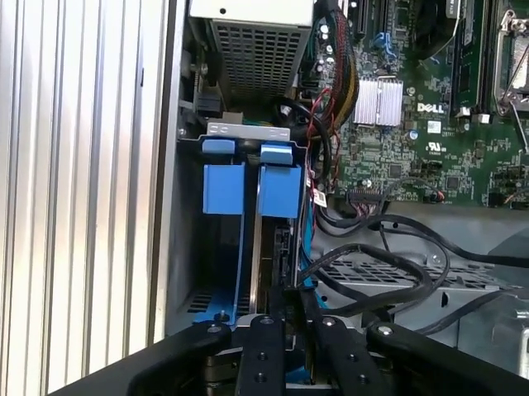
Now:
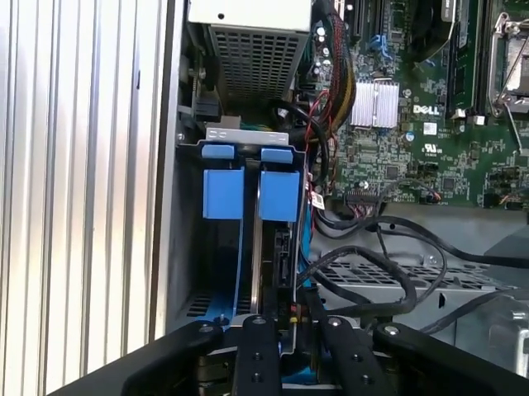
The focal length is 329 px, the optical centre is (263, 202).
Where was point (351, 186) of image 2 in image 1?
[354, 185]
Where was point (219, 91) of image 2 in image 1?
[221, 87]
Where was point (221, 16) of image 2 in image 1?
[222, 11]
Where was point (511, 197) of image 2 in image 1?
[516, 197]
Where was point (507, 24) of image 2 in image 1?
[514, 21]
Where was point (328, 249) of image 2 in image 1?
[330, 247]
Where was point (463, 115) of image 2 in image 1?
[467, 113]
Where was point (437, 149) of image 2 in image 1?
[441, 148]
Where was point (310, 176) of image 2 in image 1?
[312, 173]
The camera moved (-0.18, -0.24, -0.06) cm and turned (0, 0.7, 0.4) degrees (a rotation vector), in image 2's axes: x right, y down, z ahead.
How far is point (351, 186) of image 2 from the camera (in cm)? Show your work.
Same point in image 1: (354, 185)
Lens distortion: small
Corrected for the turn = (354, 185) rotated by (0, -0.7, -0.4) degrees = (350, 184)
Shift in y = 184 − 186 = -2 px, too small to triangulate
Depth ≈ 31.5 cm
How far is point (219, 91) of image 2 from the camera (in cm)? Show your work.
Same point in image 1: (221, 87)
Lens distortion: small
Corrected for the turn = (221, 87) rotated by (0, -0.7, -0.4) degrees = (216, 87)
Shift in y = 87 − 91 = -4 px, too small to triangulate
Depth ≈ 21.9 cm
